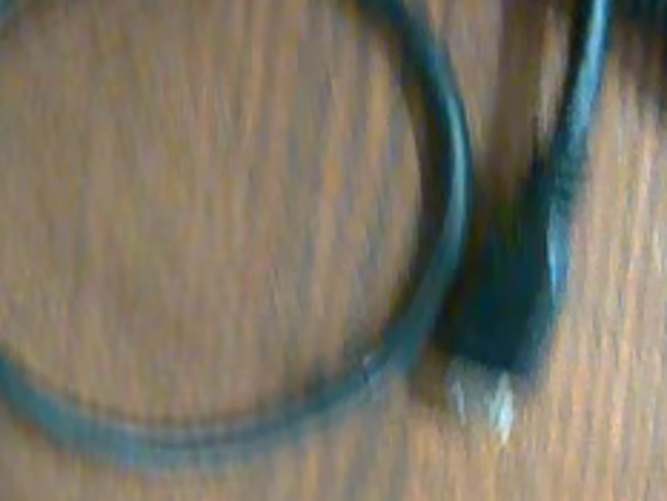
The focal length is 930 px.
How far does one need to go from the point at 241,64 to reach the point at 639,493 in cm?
10.1

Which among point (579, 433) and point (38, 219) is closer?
point (579, 433)

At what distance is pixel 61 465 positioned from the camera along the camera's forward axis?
0.174 metres

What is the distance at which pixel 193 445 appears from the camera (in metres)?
0.169

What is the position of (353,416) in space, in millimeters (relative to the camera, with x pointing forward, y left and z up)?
(164, -3, -30)

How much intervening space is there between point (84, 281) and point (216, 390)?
0.034 meters

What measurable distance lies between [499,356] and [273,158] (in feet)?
0.174

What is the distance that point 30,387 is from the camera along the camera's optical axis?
0.177 metres

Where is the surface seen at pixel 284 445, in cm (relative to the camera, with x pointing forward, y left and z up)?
(16.6, 0.9, -3.5)

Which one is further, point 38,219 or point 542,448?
point 38,219

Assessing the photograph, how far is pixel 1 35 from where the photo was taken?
7.19 inches

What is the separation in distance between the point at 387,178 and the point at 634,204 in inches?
1.59

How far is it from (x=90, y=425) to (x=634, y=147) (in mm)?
109

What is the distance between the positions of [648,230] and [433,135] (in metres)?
0.038

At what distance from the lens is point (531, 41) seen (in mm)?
162

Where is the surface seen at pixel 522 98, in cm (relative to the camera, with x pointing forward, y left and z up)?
(16.1, -3.1, 2.5)

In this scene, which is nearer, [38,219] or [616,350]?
[616,350]

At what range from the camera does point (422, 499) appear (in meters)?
0.160

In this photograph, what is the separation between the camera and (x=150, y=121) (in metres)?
0.175

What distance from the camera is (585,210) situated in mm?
158

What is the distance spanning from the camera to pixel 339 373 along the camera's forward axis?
165 mm
